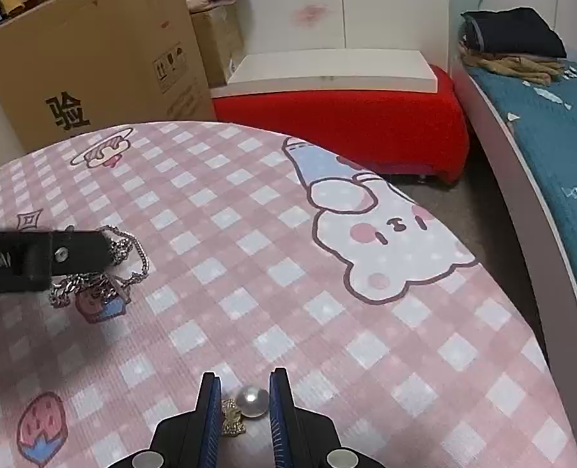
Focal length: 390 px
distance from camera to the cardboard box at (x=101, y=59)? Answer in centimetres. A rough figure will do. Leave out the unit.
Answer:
69
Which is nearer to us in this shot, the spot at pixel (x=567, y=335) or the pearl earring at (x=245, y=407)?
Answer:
pearl earring at (x=245, y=407)
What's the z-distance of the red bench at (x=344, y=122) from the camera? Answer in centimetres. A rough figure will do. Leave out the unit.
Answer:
114
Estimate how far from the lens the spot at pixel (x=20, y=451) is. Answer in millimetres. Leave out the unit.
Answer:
109
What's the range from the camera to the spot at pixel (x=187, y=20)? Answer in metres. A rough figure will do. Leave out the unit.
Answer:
0.90
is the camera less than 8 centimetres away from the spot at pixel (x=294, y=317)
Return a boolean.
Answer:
false
